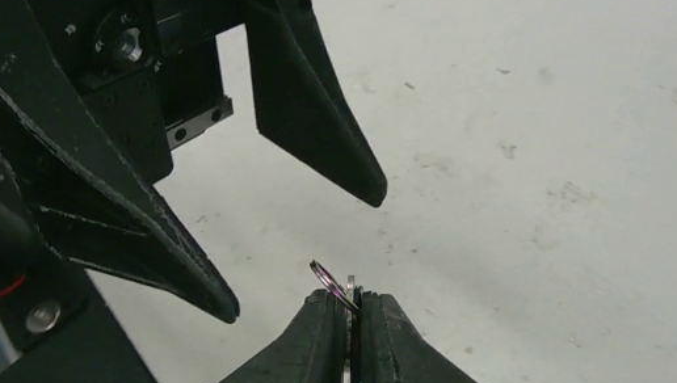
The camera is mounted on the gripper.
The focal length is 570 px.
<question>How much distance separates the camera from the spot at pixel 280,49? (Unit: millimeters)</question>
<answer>Roughly 222 millimeters from the viewpoint.</answer>
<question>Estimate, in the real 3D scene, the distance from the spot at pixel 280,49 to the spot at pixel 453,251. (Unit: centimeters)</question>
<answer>My estimate is 28.0 centimeters.</answer>
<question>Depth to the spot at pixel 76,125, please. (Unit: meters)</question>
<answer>Close to 0.171 meters.</answer>
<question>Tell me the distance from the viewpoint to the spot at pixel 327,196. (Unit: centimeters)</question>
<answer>I'd estimate 51.3 centimeters.</answer>
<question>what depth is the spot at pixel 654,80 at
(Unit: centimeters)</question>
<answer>Maybe 50.9 centimeters.</answer>
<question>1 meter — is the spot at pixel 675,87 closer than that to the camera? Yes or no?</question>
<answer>Yes</answer>
